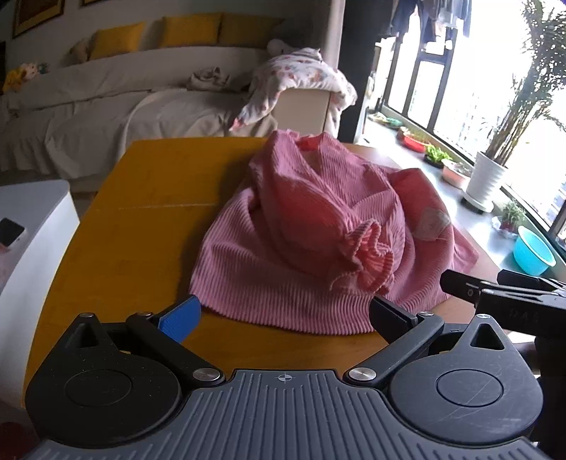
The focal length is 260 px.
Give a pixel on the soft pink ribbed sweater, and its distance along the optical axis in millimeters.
x=318, y=241, 241 millimetres
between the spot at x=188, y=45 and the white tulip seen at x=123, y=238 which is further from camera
white tulip not visible
